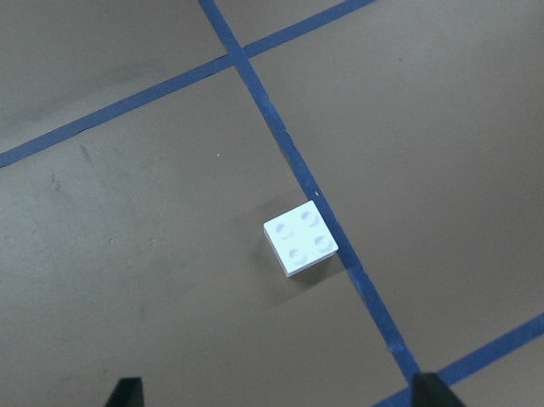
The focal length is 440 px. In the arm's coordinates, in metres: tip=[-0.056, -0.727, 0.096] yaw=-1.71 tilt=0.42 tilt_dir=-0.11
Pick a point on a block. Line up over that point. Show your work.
Block: at (300, 237)
Spot straight below the gripper: (266, 379)
Gap right in the image ≈ 0.021 m
Gap up in the image ≈ 0.076 m
Image right, in the arm's axes = (cos(yaw), sin(yaw)) = (cos(-1.71), sin(-1.71)) = (-0.139, -0.990)
Image up, in the arm's axes = (-sin(yaw), cos(yaw)) = (0.990, -0.139)
Move = gap right × image right + gap up × image up = 0.021 × (-0.139, -0.990) + 0.076 × (0.990, -0.139) = (0.072, -0.031) m
Target = tip + move = (-0.056, -0.727) + (0.072, -0.031) = (0.016, -0.758) m
Length of the move = √(0.072² + (-0.031)²) = 0.078 m
Lined up already (within 0.02 m)? 0.078 ≥ 0.02, so no
